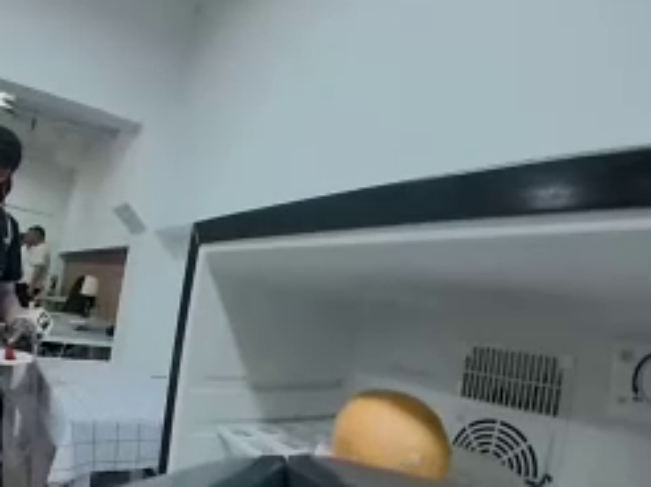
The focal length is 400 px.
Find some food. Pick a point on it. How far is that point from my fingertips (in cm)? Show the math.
Where the fingertips would meet: pixel (257, 451), depth ≈ 10.7 cm
Food: pixel (382, 427), depth ≈ 21.2 cm
Forward = object depth − fingertip depth = 21.2 − 10.7 = 10.5 cm
Right of the fingertips ≈ 6.3 cm
Down from the fingertips ≈ 4.0 cm
Distance = √(forward² + right² + down²) = √(10.5² + 6.3² + 4.0²) = 12.9 cm
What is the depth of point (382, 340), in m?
0.42
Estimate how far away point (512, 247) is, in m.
0.15
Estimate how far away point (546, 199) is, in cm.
12.8
